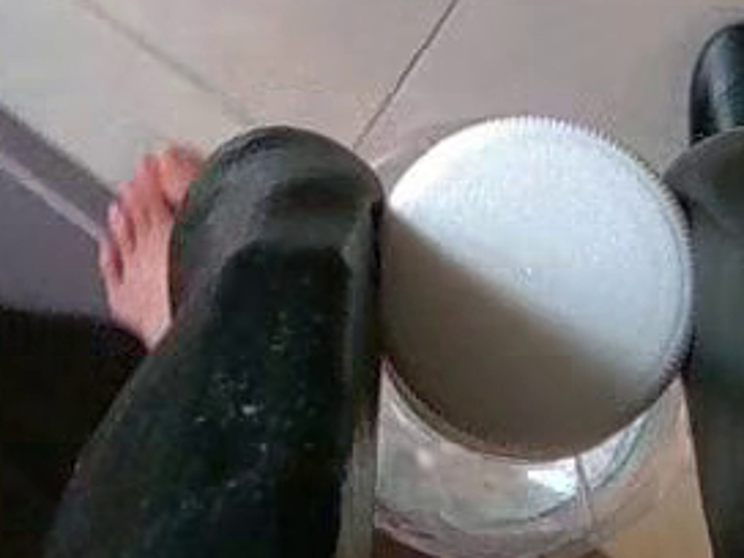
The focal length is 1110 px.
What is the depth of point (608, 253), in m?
0.090
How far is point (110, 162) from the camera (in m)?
0.699
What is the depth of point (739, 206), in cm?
8.3
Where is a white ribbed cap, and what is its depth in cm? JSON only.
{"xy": [534, 288], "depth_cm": 8.9}
